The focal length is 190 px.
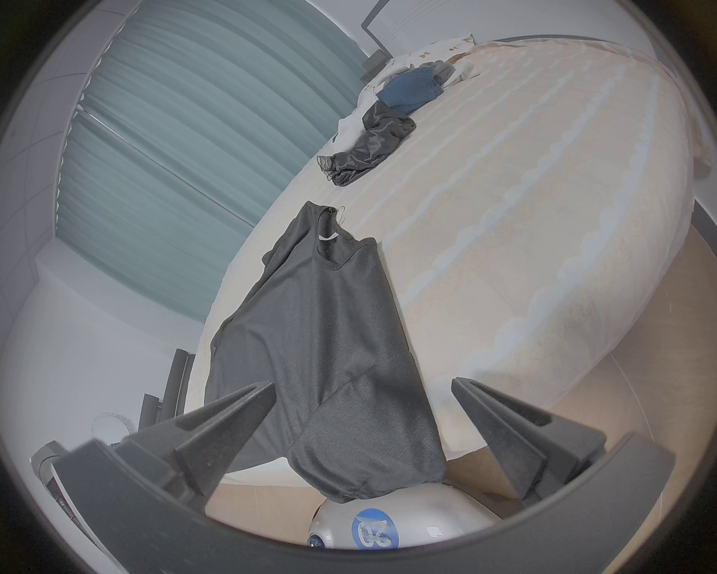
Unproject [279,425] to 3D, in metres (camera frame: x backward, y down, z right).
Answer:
(-0.188, 0.163, -0.093)

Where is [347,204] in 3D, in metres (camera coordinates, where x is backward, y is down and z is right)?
(-0.334, -0.148, -0.019)

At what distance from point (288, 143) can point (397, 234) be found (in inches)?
63.10

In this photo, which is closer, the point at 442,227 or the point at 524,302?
the point at 524,302

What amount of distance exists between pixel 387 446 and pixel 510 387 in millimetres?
87

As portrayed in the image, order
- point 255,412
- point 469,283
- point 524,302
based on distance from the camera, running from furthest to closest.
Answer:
1. point 469,283
2. point 524,302
3. point 255,412

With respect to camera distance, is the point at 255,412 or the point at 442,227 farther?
the point at 442,227

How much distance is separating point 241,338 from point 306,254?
0.25 metres

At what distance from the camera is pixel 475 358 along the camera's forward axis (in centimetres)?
10.4

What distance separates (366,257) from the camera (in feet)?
0.67

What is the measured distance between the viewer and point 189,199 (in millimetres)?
1256

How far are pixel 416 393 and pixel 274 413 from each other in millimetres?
189

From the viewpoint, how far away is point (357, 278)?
0.20 m

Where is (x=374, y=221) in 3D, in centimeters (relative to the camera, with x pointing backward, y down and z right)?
(-25.1, -8.7, 2.2)

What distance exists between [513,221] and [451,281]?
0.230 feet

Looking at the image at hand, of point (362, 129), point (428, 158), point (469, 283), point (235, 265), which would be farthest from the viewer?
point (235, 265)

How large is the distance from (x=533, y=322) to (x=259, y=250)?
0.82 m

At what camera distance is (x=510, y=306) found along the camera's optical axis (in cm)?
10.2

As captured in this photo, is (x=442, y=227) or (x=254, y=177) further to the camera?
(x=254, y=177)

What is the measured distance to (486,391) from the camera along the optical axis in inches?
2.76

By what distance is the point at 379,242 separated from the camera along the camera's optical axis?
8.74 inches

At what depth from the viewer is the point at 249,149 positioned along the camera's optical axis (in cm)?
119.1

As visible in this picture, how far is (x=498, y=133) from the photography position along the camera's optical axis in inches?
6.45
